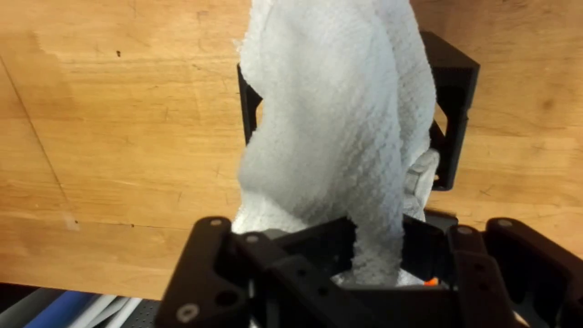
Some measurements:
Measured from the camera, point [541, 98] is 30.4 cm away.
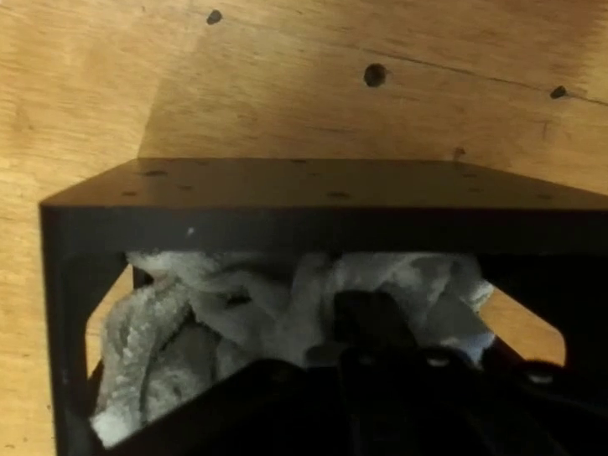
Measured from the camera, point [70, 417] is 13.8 cm away.
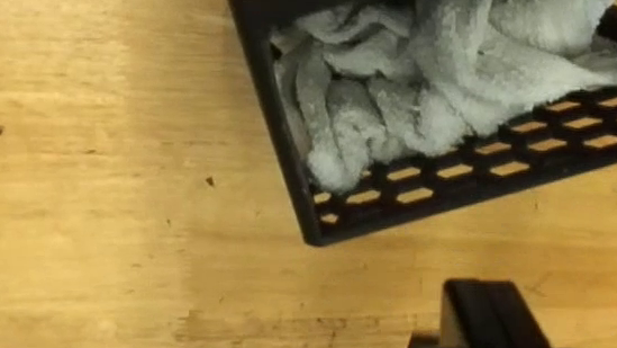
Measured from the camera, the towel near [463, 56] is 26.1 cm away.
